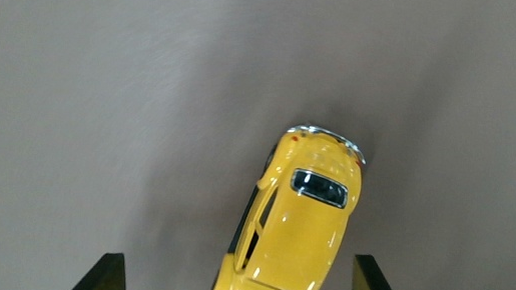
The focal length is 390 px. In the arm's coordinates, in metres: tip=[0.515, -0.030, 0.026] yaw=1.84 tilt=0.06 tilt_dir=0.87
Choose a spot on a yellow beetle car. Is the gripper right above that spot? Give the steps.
Yellow beetle car: at (278, 260)
Going straight down, the gripper lands at: (240, 253)
Error right in the image: about 0.016 m
Error up in the image: about 0.000 m
Image right, in the arm's axes = (cos(yaw), sin(yaw)) = (cos(1.84), sin(1.84)) = (-0.266, 0.964)
Image up, in the arm's axes = (-sin(yaw), cos(yaw)) = (-0.964, -0.266)
Move = error right * image right + error up * image up = 0.016 * (-0.266, 0.964) + 0.000 * (-0.964, -0.266) = (-0.004, 0.015) m
Target = tip + move = (0.515, -0.030) + (-0.004, 0.015) = (0.511, -0.015) m
Distance to move = sqrt((-0.004)^2 + 0.015^2) = 0.016 m
Lined up (within 0.02 m)? 0.016 < 0.02, so yes
